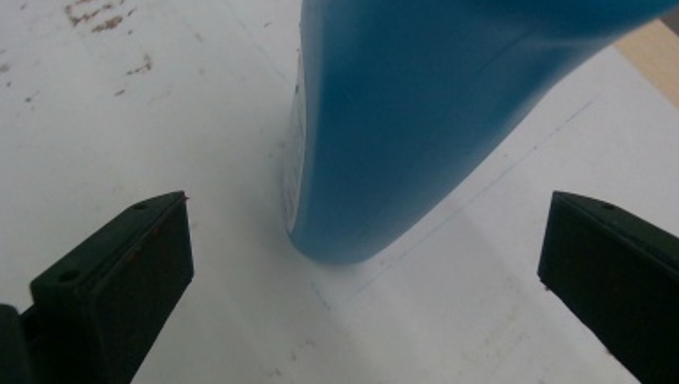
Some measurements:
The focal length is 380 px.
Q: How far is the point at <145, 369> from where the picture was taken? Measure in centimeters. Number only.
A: 15.2
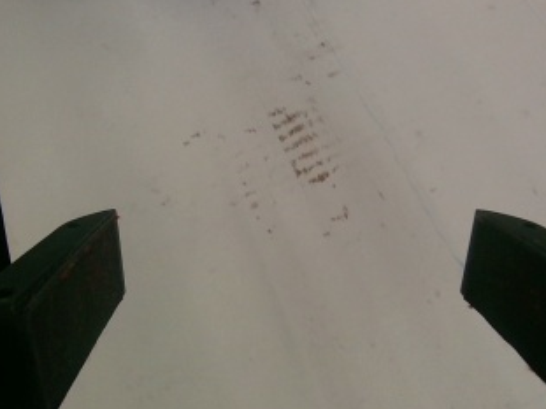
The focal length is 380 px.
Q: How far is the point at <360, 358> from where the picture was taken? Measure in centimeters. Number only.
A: 25.6
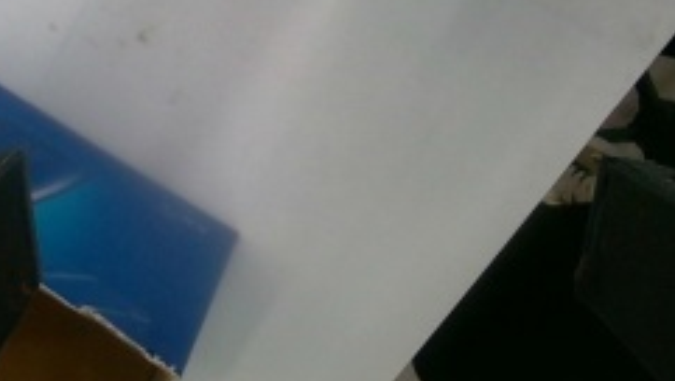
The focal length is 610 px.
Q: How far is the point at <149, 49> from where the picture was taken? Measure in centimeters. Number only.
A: 35.9
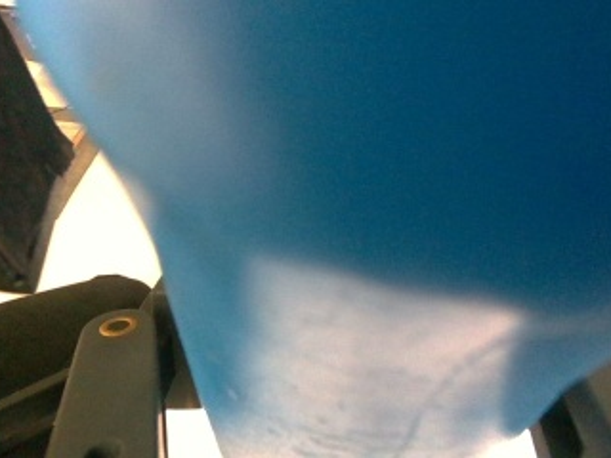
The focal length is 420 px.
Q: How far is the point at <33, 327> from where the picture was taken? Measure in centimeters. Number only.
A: 35.9
